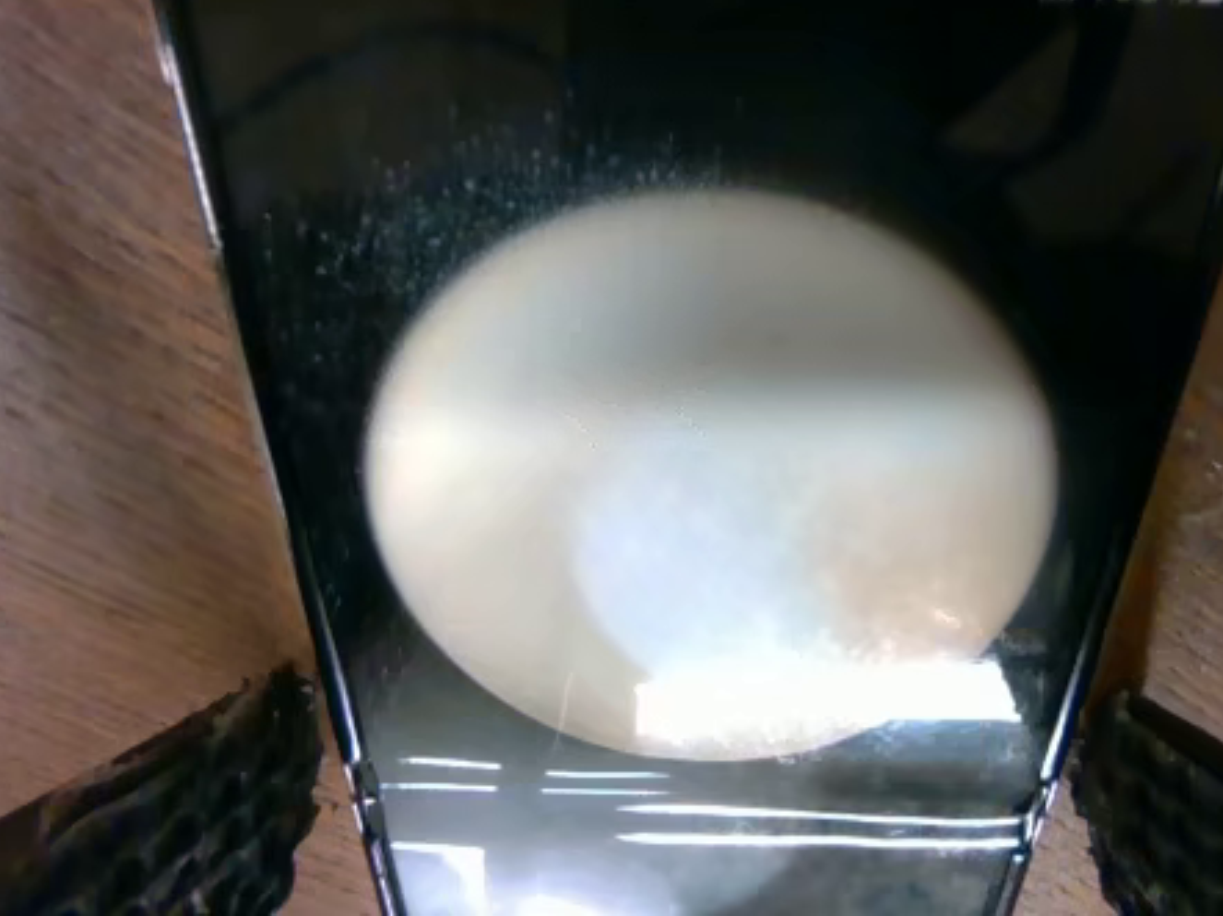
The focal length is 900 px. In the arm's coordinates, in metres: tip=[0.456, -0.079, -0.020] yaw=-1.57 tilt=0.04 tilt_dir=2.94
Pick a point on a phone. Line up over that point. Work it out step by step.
Phone: pixel (994, 84)
Going straight down, the gripper lands at: (706, 737)
Gap right in the image ≈ 0.020 m
Gap up in the image ≈ 0.066 m
Image right, in the arm's axes = (cos(yaw), sin(yaw)) = (cos(-1.57), sin(-1.57)) = (0.001, -1.000)
Image up, in the arm's axes = (-sin(yaw), cos(yaw)) = (1.000, 0.001)
Move = gap right × image right + gap up × image up = 0.020 × (0.001, -1.000) + 0.066 × (1.000, 0.001) = (0.066, -0.020) m
Goal = tip + move = (0.456, -0.079) + (0.066, -0.020) = (0.522, -0.099) m
Length of the move = √(0.066² + (-0.020)²) = 0.069 m
Lined up to begin with (within 0.02 m)? 0.069 ≥ 0.02, so no
